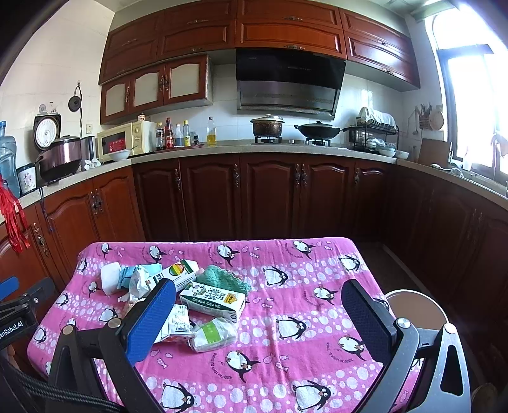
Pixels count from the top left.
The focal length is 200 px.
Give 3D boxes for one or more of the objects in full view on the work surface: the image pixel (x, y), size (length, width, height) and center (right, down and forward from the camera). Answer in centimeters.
1. white plastic packet: [219, 333], [8.2, 4.7, 2.7], [-7.0, 21.3, 26.8] cm
2. white green box: [213, 301], [12.2, 4.6, 3.8], [-7.9, 18.4, 33.4] cm
3. green cloth: [213, 275], [11.4, 3.6, 5.2], [-6.1, 16.1, 37.6] cm

